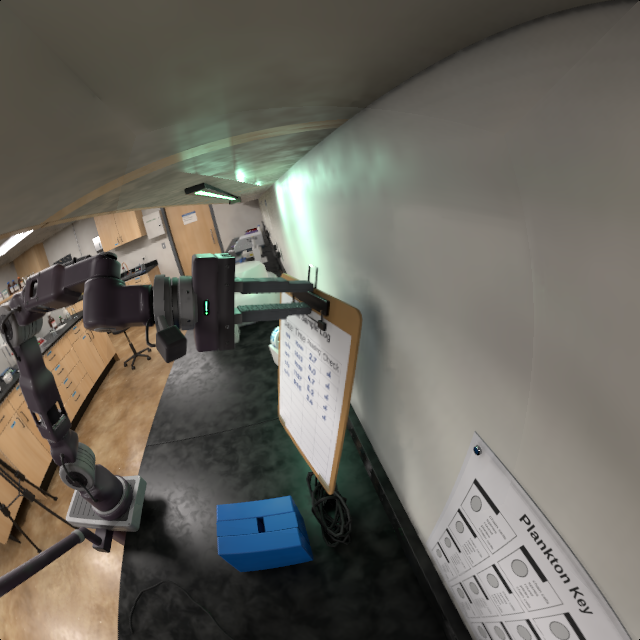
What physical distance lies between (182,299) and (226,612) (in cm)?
55.7

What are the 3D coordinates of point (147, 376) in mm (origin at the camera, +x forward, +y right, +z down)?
(2743, -2052, 672)

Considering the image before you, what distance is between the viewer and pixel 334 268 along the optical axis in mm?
439

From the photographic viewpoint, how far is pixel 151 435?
0.716 meters

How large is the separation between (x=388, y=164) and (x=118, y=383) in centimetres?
371.3

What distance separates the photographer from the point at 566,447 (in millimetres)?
78

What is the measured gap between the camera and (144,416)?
2.115m

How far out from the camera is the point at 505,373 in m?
0.120

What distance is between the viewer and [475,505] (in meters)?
0.158

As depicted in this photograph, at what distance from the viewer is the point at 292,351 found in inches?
17.61

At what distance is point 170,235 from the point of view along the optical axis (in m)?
4.455

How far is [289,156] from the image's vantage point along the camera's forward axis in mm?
376

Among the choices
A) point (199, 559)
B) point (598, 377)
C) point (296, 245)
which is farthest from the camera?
point (296, 245)

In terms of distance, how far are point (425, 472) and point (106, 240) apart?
18.637 feet

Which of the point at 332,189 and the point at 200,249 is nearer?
the point at 332,189

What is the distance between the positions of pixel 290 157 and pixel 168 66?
1.234 ft

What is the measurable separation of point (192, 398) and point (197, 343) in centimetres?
69.8

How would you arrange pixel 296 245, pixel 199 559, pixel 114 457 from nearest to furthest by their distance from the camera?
pixel 199 559 < pixel 296 245 < pixel 114 457

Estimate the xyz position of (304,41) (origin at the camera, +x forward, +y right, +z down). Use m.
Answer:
(0.064, -0.006, -0.105)

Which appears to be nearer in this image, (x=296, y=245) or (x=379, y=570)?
(x=379, y=570)

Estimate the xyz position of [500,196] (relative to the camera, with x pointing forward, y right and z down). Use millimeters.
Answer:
(93, 80, -54)

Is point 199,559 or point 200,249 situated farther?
point 200,249

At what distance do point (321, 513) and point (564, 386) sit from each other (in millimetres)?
481
